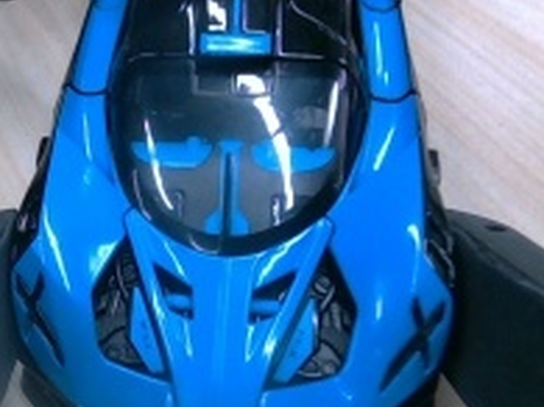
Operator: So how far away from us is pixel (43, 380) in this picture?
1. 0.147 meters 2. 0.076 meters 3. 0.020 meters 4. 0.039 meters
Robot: 2
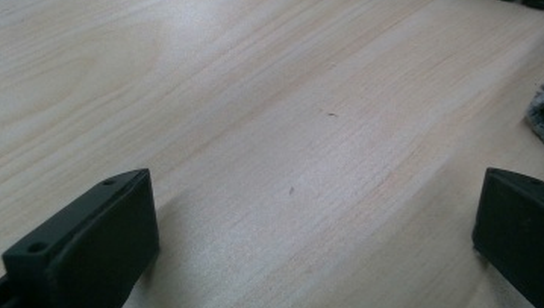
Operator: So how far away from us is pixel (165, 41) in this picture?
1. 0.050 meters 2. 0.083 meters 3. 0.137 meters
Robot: 3
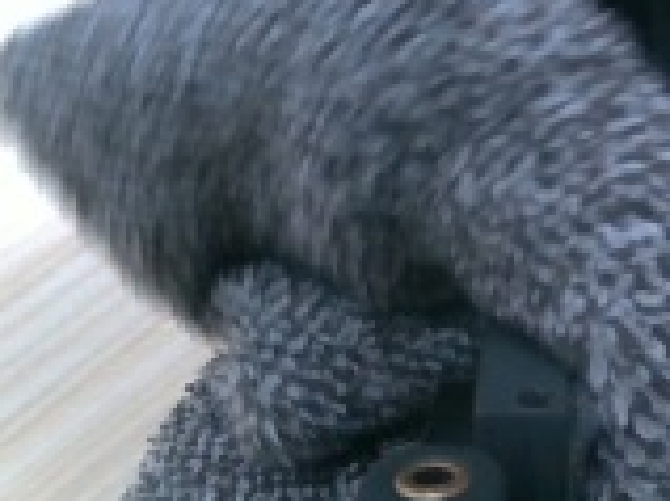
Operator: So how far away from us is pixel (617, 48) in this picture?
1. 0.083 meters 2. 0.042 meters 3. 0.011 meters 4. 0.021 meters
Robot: 1
